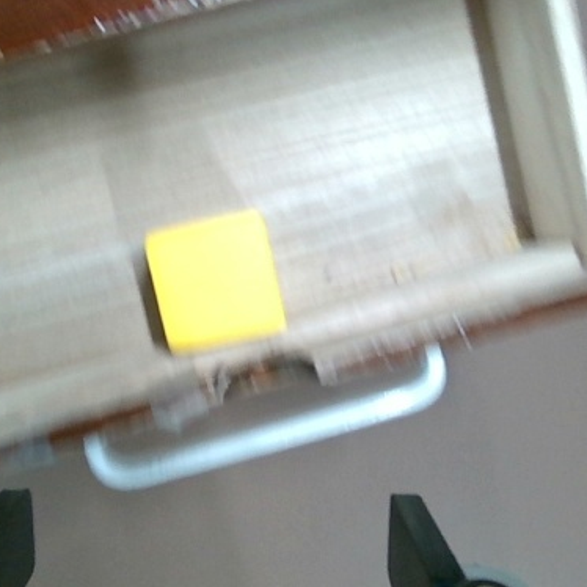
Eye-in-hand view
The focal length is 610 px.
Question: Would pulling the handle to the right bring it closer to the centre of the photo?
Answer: yes

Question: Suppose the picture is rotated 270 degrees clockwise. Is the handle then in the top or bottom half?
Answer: bottom

